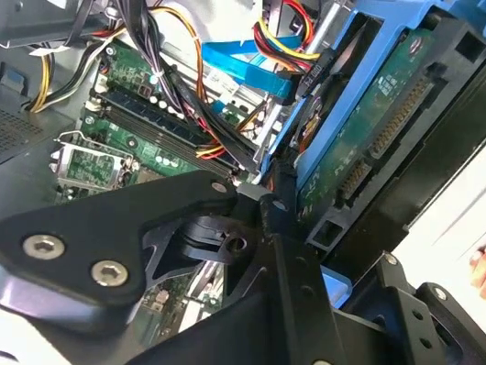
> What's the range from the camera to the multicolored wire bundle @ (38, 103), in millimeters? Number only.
328
